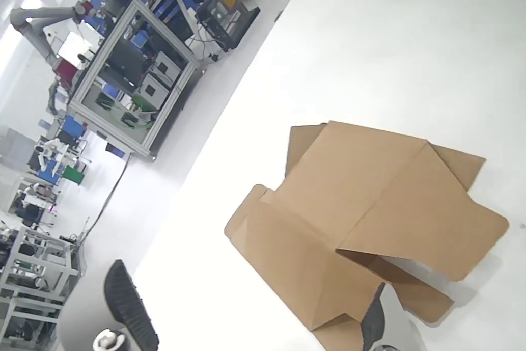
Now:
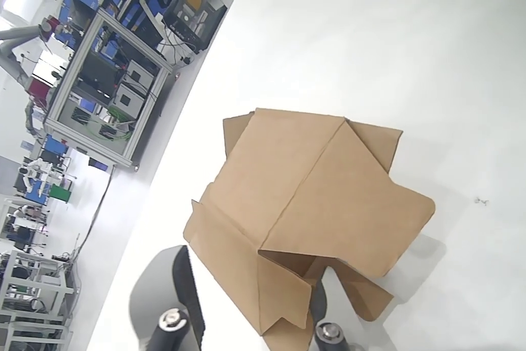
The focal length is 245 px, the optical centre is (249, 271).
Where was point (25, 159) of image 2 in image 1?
[41, 137]
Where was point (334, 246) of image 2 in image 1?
[410, 252]
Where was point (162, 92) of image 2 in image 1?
[187, 86]
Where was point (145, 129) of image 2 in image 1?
[166, 121]
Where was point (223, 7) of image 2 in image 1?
[256, 9]
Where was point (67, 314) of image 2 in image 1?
[68, 295]
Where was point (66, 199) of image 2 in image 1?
[79, 182]
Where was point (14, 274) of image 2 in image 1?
[20, 250]
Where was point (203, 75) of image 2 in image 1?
[250, 77]
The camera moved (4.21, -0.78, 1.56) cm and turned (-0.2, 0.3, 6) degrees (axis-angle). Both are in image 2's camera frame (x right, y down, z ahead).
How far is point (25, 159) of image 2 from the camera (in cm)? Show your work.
In image 1: (41, 137)
Lens distortion: too large to triangulate
Depth ≈ 560.4 cm
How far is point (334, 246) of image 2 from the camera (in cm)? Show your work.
In image 1: (410, 252)
Lens distortion: small
Without the rotation = (410, 252) rotated by (0.2, -0.3, -6) degrees = (405, 235)
Parallax in x = 405 - 334 = 71 px
Pixels from centre = 405 - 249 = 156 px
Depth = (focal length * move right - pixels from centre * move ahead) / parallax = (245 * 4.21 - 156 * 1.56) / 71 = (1031.45 - 243.36) / 71 = 788.09 / 71 = 11.1 cm
